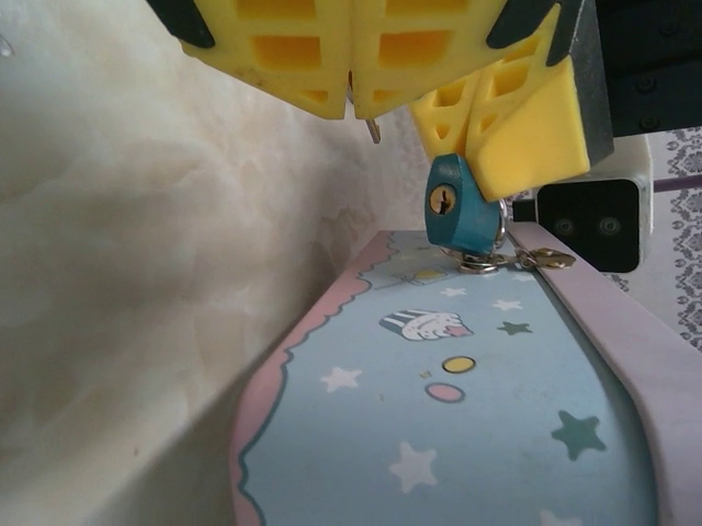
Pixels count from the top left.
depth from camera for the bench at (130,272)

It's about 9.9 cm away.

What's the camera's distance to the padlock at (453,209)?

Somewhere near 11.9 cm.

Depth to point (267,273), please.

Close to 15.2 cm.

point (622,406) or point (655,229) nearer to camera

It's point (622,406).

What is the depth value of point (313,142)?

20.0 cm or so.

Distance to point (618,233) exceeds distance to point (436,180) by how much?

I'd say 6.2 cm.

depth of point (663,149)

Around 63.9 cm.

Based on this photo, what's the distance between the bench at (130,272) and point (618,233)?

About 18.9 cm.

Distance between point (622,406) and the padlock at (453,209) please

It's about 6.6 cm.

